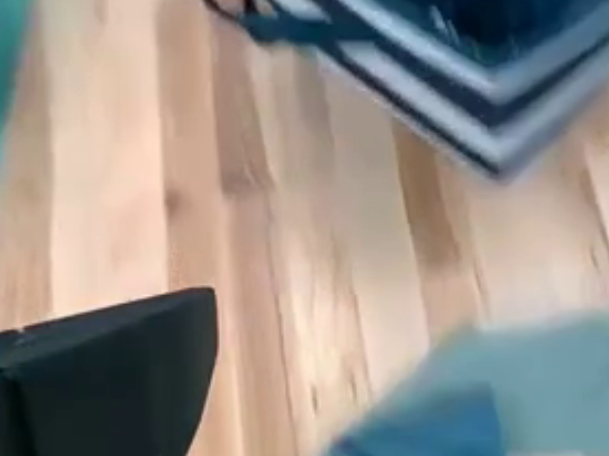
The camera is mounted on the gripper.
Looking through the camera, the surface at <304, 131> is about 21.2 inches away.
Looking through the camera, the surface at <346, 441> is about 16.6 inches away.
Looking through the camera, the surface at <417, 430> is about 16.6 inches away.
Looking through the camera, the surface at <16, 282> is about 21.3 inches away.
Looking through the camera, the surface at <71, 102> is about 23.1 inches away.
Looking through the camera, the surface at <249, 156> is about 21.3 inches away.
